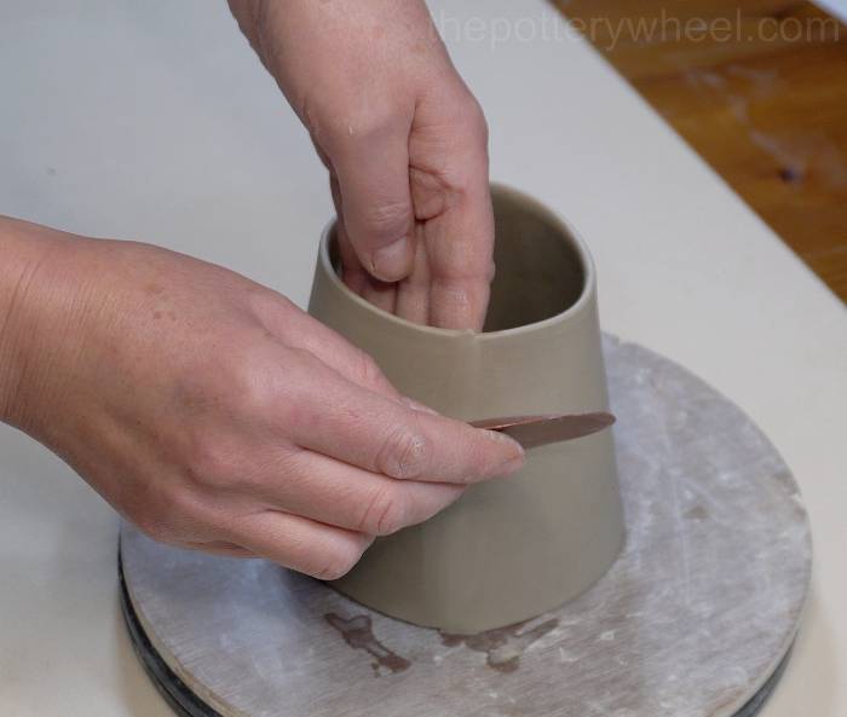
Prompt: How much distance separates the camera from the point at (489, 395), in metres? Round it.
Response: 0.64 metres

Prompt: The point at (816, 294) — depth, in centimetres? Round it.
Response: 86 centimetres

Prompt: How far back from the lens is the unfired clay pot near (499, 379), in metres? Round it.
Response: 0.64 metres

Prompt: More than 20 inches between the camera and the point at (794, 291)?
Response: Yes

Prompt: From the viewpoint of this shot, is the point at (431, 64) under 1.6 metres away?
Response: Yes

